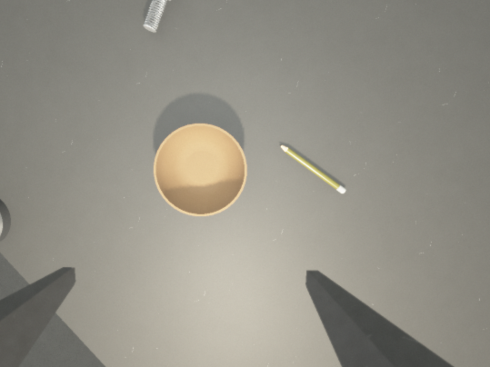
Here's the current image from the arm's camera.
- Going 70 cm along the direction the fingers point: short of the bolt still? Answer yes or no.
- no
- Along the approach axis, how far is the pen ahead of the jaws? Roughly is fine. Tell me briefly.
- Around 32 cm forward.
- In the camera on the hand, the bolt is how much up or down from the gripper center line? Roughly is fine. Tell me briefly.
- Nudge it 22 cm up.
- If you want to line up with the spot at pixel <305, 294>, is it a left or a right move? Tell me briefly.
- right
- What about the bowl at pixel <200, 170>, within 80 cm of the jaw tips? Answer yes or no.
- yes
